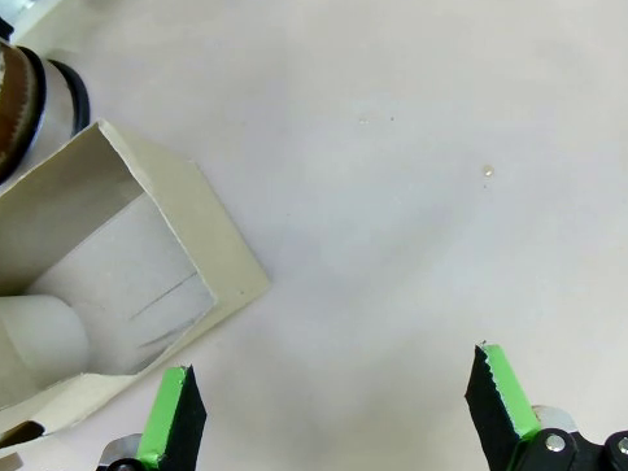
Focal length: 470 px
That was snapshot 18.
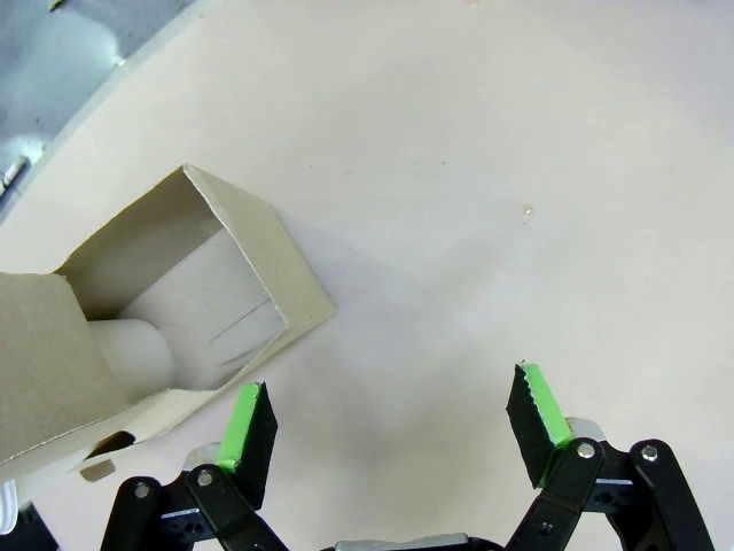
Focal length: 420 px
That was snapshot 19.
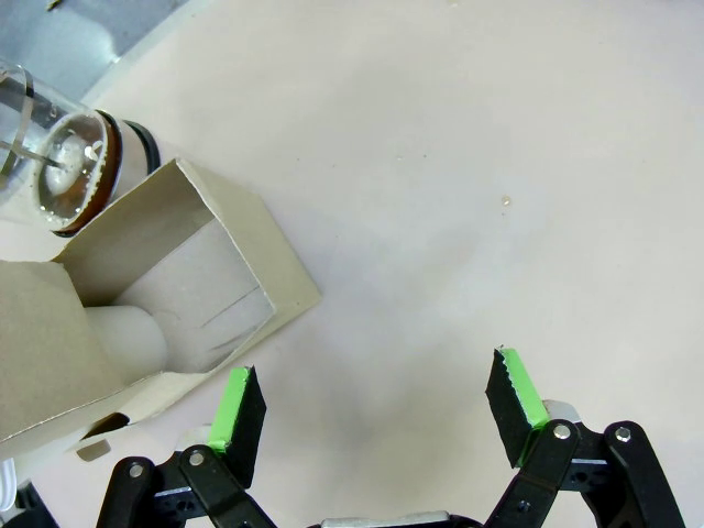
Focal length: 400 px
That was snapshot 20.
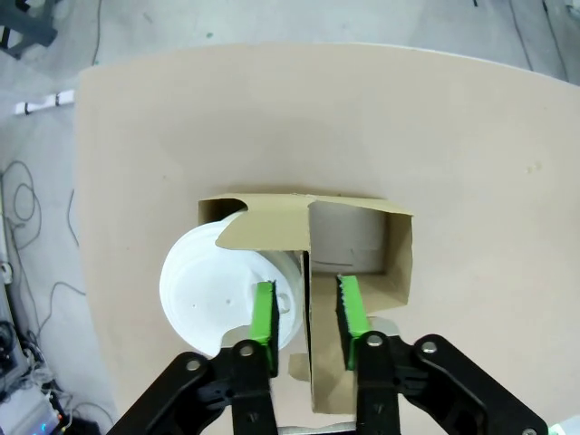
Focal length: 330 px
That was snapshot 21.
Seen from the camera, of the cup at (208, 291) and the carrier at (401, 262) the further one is the carrier.
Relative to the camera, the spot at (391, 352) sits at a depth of 0.107m.
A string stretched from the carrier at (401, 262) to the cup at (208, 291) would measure 0.207m.
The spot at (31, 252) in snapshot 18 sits 0.230m from the camera.
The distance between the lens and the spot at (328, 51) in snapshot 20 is 0.253m.
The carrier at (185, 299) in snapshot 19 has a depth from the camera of 0.258m.
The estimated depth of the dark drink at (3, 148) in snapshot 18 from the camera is 0.213m.
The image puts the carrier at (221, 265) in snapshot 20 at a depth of 0.254m.
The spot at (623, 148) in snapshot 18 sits 0.224m from the camera.
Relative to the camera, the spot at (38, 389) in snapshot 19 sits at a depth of 0.116m.
